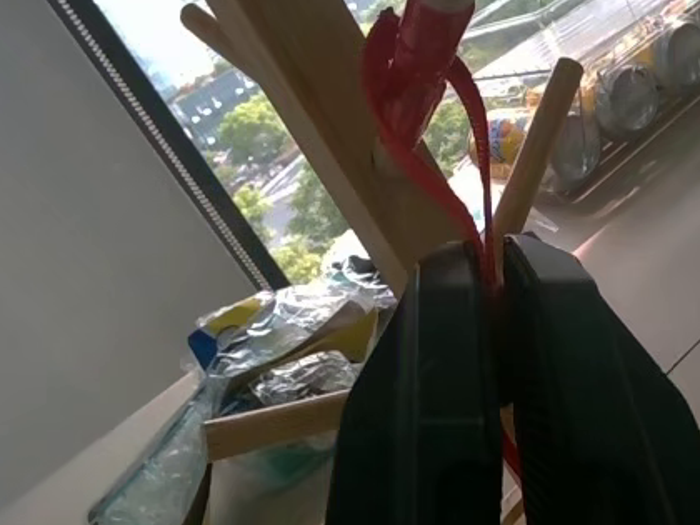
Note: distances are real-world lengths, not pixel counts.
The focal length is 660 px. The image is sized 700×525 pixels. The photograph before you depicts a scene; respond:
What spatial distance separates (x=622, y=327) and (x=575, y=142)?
1.367 ft

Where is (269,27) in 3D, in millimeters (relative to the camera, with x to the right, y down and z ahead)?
(-17, -49, 137)

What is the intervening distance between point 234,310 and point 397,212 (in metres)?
0.365

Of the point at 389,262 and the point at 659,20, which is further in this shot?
the point at 659,20

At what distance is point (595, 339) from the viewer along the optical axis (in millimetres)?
69

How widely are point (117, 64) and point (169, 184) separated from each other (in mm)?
141

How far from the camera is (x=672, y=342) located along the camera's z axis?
0.283m

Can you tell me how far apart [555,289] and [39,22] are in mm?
762

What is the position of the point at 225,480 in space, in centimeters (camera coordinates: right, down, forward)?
(-6.6, 11.7, 37.3)

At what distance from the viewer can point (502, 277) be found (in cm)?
8.8

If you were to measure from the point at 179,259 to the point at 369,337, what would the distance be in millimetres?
418

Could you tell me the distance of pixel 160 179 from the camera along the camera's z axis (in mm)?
767

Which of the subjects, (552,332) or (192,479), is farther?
(192,479)

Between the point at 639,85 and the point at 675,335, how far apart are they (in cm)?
24.8

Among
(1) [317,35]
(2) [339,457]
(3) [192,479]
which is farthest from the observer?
(3) [192,479]

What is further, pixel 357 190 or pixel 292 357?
pixel 292 357

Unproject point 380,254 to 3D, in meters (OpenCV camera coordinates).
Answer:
(0.008, -0.002, 0.159)

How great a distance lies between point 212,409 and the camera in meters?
0.358

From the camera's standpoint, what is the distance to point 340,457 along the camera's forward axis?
0.217 ft

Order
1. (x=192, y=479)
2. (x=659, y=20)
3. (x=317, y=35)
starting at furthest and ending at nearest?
(x=659, y=20), (x=192, y=479), (x=317, y=35)

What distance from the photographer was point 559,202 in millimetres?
473

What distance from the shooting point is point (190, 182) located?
776 millimetres

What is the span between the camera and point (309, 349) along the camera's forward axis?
0.399m
